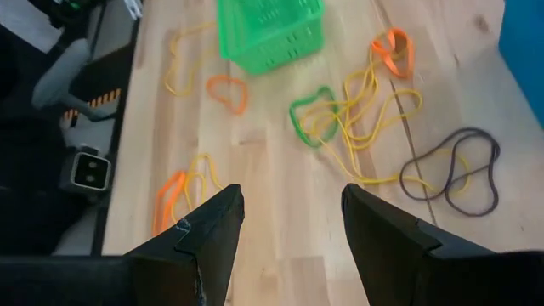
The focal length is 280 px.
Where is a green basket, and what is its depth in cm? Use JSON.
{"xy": [282, 18], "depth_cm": 34.6}
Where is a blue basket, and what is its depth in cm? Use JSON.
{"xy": [522, 31], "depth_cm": 18.7}
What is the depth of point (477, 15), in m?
0.25
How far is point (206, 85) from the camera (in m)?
0.36
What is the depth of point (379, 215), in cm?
7.9
